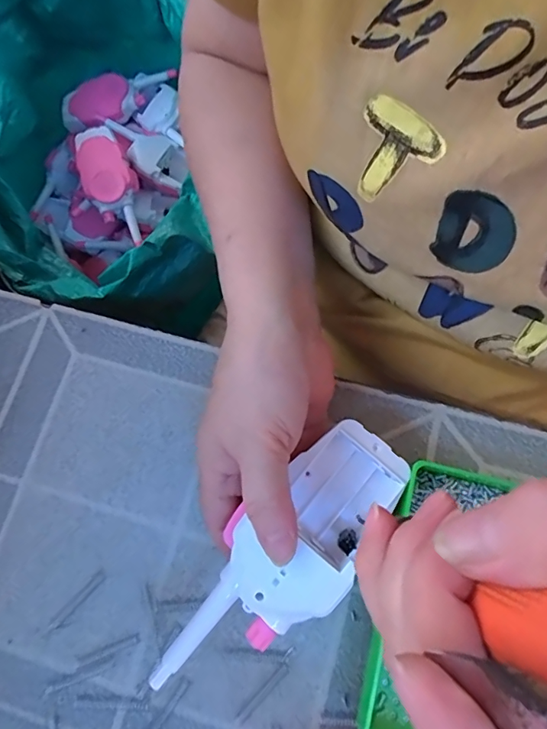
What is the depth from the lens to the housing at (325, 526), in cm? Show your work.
Edge pixels: (150, 685), (407, 464)
Physical size parallel to the image plane ≈ 17.8 cm
Size in the image = √((407 - 150)² + (685 - 464)²) = 339 px
Focal length ≈ 450 px
Depth = focal length × physical size / size in the image = 450 × 17.8 / 339 = 23.6 cm
